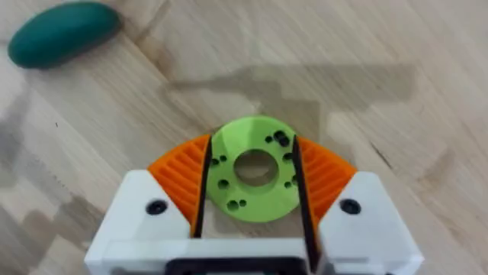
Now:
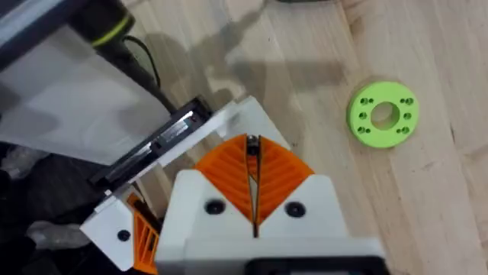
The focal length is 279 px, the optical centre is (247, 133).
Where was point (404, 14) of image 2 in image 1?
[222, 15]
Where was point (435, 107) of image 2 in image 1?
[334, 127]
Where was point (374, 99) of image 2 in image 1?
[228, 155]
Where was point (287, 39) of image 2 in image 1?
[77, 113]
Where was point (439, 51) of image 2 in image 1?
[299, 46]
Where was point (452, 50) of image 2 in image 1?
[318, 37]
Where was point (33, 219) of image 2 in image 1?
out of view
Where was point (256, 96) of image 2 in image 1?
[74, 204]
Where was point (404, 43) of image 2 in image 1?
[242, 55]
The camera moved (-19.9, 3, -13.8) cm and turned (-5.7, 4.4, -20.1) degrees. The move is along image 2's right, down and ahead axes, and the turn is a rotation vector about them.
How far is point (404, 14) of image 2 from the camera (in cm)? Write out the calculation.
Same point in image 1: (222, 15)
Lens distortion: small
With the camera's turn undone = (222, 15) rotated by (5.7, -4.4, 20.1) degrees = (248, -25)
Parallax in x = 248 - 404 = -156 px
Pixels from centre = 248 - 247 = 1 px
Depth = (focal length · move right - pixels from centre · move ahead) / parallax = (279 · (-19.9) - 1 · (-13.8)) / (-156) = (-5552.1 - (-13.8)) / (-156) = -5538.3 / (-156) = 35.5 cm
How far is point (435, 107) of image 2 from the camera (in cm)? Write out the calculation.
Same point in image 1: (334, 127)
Lens distortion: small
With the camera's turn undone = (334, 127) rotated by (5.7, -4.4, 20.1) degrees = (313, 126)
Parallax in x = 313 - 435 = -122 px
Pixels from centre = 313 - 247 = 66 px
Depth = (focal length · move right - pixels from centre · move ahead) / parallax = (279 · (-19.9) - 66 · (-13.8)) / (-122) = (-5552.1 - (-910.8)) / (-122) = -4641.3 / (-122) = 38.0 cm
